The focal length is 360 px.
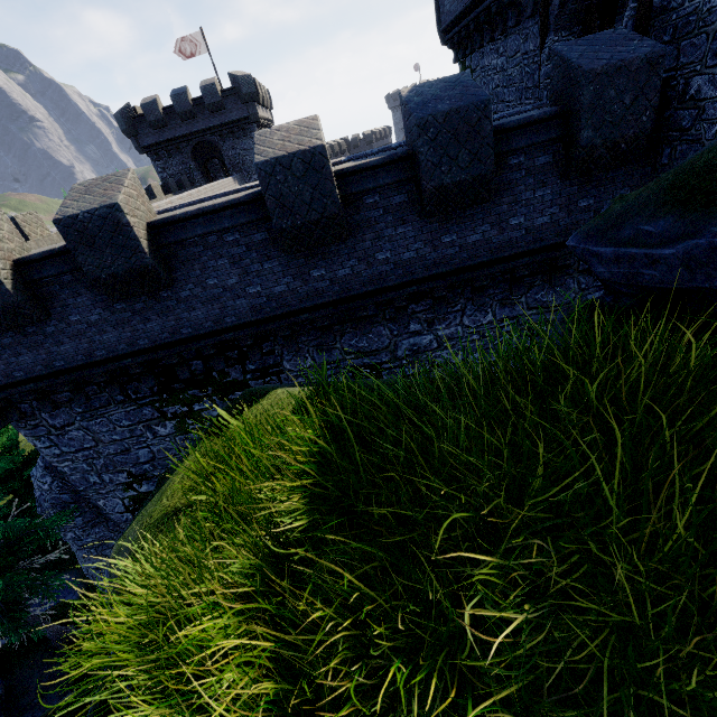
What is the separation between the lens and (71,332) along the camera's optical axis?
8406 mm

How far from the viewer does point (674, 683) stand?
1374 mm

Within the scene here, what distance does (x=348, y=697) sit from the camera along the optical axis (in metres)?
1.99

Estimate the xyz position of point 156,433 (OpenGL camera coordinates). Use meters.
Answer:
(-6.07, -2.24, -10.77)

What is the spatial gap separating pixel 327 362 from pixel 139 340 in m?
4.64

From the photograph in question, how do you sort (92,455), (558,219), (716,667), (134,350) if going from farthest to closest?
(92,455) > (134,350) > (558,219) > (716,667)

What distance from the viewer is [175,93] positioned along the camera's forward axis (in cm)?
2872

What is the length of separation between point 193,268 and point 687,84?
10087 millimetres

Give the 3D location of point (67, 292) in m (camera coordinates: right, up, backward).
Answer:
(-6.43, 1.45, -7.93)

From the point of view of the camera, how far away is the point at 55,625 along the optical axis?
1088cm

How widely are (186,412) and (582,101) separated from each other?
1167 centimetres

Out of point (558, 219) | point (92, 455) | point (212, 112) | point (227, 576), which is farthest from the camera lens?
point (212, 112)

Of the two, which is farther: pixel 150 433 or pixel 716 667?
pixel 150 433

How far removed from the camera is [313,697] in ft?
6.16

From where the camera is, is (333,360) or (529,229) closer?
(529,229)

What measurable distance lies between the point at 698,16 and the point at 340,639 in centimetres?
1012

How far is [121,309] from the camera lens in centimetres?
822

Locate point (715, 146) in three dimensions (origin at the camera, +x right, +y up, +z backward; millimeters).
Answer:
(4592, 2732, -4613)

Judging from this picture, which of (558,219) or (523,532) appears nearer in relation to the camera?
(523,532)

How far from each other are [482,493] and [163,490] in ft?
15.5

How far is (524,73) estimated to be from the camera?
11.3 meters

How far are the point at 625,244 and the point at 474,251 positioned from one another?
3.92 m

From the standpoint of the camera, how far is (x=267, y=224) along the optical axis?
24.6 feet
